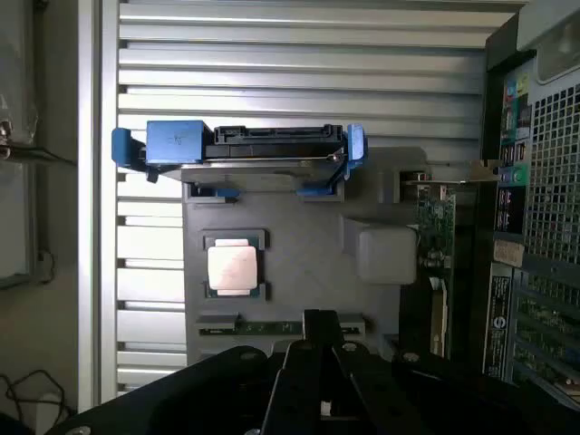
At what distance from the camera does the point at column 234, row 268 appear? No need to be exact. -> approximately 307 mm
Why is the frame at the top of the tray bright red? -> It isn't red; it's blue.
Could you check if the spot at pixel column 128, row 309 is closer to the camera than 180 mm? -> no
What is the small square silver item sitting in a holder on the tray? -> It looks like a computer processor chip.
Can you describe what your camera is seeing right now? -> I'm looking down at a grey tray holding computer parts, including a square silver chip and a part in a blue frame. The tray sits on a ridged metal surface, with an open computer case on the right. My dark gripper reaches in from the bottom.
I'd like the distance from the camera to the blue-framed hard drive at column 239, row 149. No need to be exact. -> approximately 169 mm
